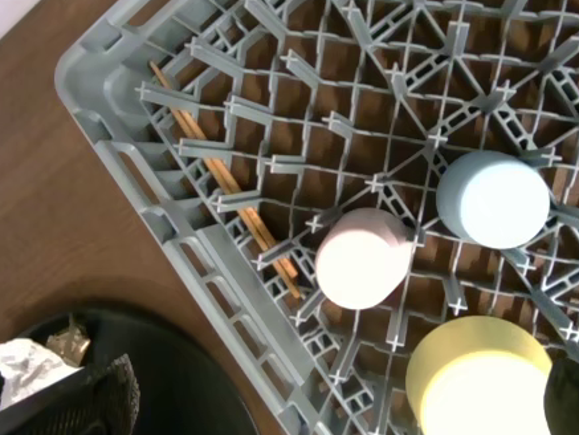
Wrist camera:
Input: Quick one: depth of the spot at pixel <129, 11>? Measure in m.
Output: The depth is 0.339 m.
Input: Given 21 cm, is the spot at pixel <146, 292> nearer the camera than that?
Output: no
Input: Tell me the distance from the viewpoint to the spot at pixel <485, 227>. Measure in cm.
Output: It's roughly 26.6 cm from the lens.
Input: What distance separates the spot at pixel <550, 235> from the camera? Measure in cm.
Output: It's 33.8 cm away.
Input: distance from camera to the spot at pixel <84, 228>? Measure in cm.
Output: 49.2 cm.
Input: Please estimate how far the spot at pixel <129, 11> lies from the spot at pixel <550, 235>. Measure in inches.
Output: Looks like 15.0 in.
